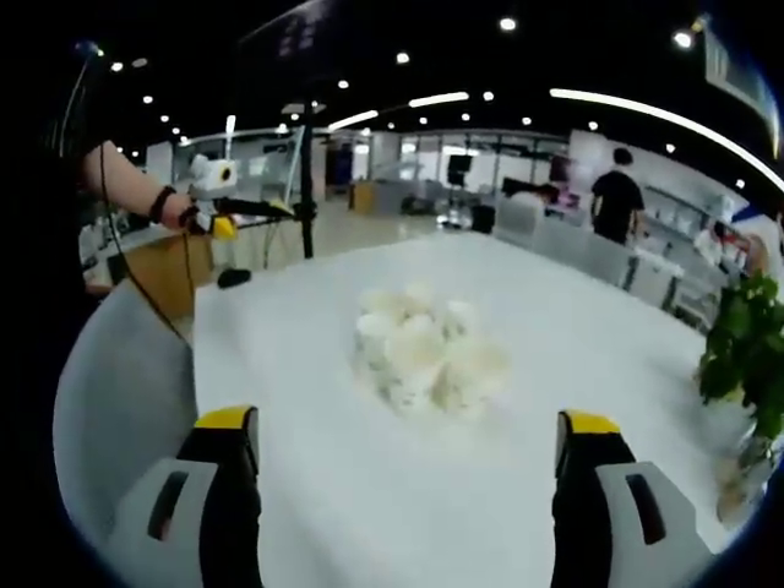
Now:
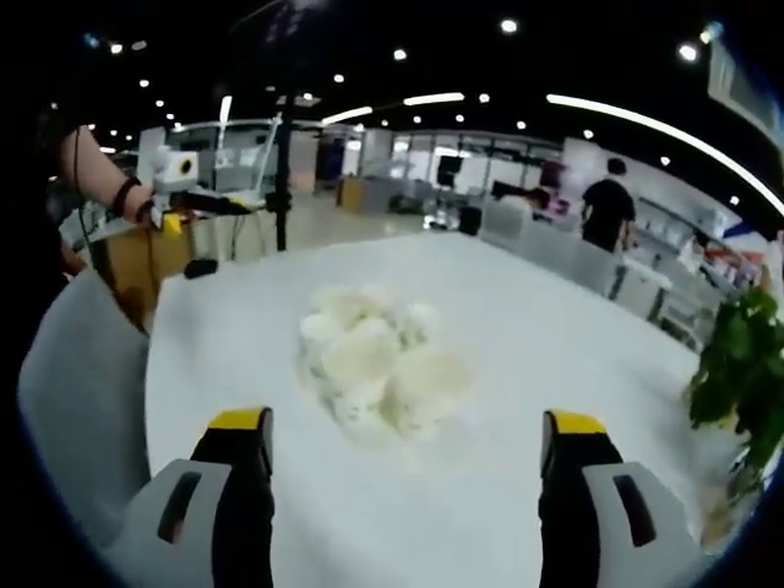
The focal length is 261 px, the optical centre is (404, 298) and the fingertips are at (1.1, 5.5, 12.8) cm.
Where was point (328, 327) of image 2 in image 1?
[381, 325]
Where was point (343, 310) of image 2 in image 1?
[392, 309]
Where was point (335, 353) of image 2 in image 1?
[391, 347]
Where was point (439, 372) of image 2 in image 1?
[483, 358]
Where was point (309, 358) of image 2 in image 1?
[367, 353]
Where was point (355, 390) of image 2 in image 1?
[413, 377]
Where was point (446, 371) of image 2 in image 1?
[488, 357]
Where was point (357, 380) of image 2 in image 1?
[413, 368]
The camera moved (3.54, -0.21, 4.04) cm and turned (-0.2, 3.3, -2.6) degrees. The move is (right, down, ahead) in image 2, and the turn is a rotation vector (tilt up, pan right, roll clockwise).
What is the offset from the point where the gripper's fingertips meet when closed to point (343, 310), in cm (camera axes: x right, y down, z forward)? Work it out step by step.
Same point in image 1: (392, 309)
Lens distortion: small
Without the rotation = (392, 309) rotated by (0.2, -3.3, 2.6) degrees = (376, 307)
Shift in x = 376 − 343 = 33 px
Pixels from centre = 376 − 404 = -28 px
Depth = (focal length × move right − pixels from centre × move ahead) / shift = (261 × 3.54 − (-28) × 4.04) / 33 = (923.94 − (-113.12)) / 33 = 1037.06 / 33 = 31.4 cm
Right of the camera = (x − centre x) × depth / focal length = (343 − 404) × 31.4 / 261 = -7.3 cm
Down from the camera = (y − centre y) × depth / focal length = (310 − 298) × 31.4 / 261 = 1.4 cm
Offset = (right, down, depth) − fingertips = (-7.3, 1.4, 31.4) − (1.1, 5.5, 12.8) = (-8.4, -4.1, 18.6) cm
Between the fingers? no
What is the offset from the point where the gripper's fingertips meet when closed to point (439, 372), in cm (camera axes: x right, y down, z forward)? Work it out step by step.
Same point in image 1: (483, 358)
Lens distortion: too large to triangulate
Depth ≈ 23.7 cm
Right of the camera ≈ 3.3 cm
Down from the camera ≈ 7.0 cm
Offset = (right, down, depth) − fingertips = (3.3, 7.0, 23.7) − (1.1, 5.5, 12.8) = (2.2, 1.5, 10.9) cm
Between the fingers? no
